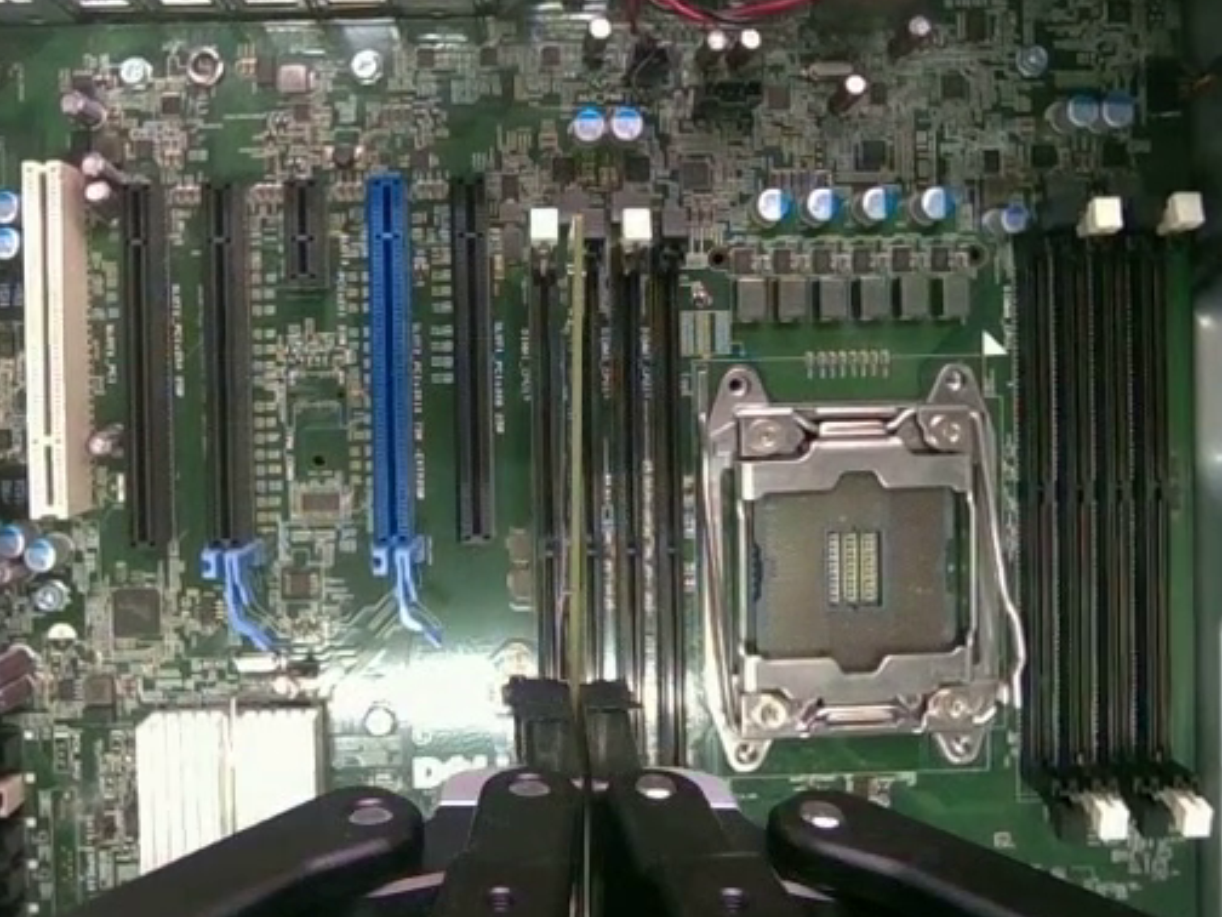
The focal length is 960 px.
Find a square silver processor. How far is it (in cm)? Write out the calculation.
Location: (859, 612)
Edges: (854, 404), (865, 732)
Span in pixels = sqrt((865 - 854)**2 + (732 - 404)**2) = 328 px
Physical span ~ 8.3 cm
Distance from the camera = focal length * physical span / span in pixels = 960 * 8.3 / 328 = 24.3 cm
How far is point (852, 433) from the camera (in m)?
0.24
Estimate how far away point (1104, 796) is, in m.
0.23
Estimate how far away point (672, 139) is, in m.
0.24
